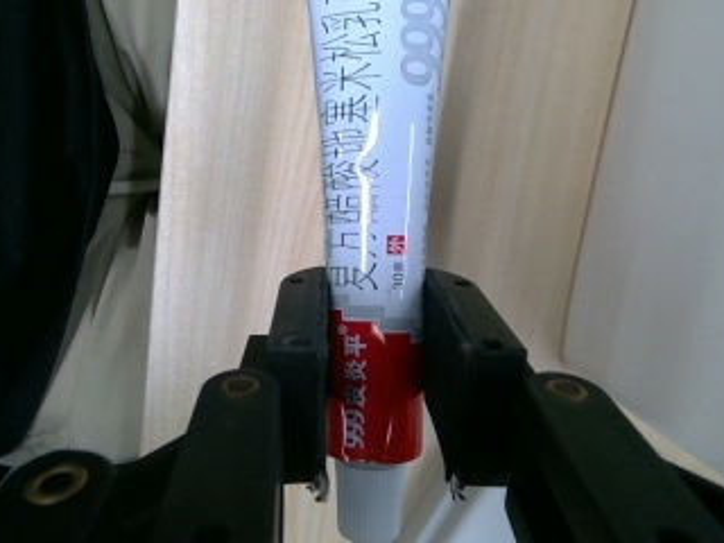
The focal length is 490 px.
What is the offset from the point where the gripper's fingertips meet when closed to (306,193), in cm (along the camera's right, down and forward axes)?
(-2.3, -3.8, 8.8)

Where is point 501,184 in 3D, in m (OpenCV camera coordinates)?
(0.058, -0.036, 0.210)

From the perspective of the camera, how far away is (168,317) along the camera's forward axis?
20.1 cm

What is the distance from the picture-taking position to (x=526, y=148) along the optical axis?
20.9 centimetres

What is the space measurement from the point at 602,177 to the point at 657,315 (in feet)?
0.219

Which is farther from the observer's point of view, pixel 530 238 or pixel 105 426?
pixel 105 426

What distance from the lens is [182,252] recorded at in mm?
198

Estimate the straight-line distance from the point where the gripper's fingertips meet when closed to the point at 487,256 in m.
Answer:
0.114

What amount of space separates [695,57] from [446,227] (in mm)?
103

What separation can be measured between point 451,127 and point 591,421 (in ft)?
0.528

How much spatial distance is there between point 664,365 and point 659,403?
1.3 cm

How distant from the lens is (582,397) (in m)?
0.069

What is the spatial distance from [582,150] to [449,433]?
6.70 inches

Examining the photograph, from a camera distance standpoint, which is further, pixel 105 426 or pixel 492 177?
pixel 105 426

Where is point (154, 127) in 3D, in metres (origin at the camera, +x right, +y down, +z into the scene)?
(-0.126, -0.087, 0.290)

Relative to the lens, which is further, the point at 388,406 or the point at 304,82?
the point at 304,82

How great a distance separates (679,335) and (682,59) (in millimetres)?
99

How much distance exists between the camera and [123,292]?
27.5 centimetres

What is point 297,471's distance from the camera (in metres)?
0.078

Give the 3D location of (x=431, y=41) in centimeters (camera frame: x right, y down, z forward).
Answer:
(1.2, -4.1, 8.8)

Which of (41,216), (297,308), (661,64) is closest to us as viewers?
(297,308)

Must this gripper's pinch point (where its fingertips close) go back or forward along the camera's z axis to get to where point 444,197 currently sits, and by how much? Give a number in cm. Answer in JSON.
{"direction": "forward", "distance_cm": 9.5}

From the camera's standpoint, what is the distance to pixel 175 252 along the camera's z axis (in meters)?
0.197

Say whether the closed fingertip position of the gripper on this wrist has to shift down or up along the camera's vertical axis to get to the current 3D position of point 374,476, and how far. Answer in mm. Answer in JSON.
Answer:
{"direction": "down", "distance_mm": 35}

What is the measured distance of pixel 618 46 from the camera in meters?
0.208

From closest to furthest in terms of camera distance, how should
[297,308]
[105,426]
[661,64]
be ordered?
[297,308] → [661,64] → [105,426]

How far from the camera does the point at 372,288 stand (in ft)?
0.308
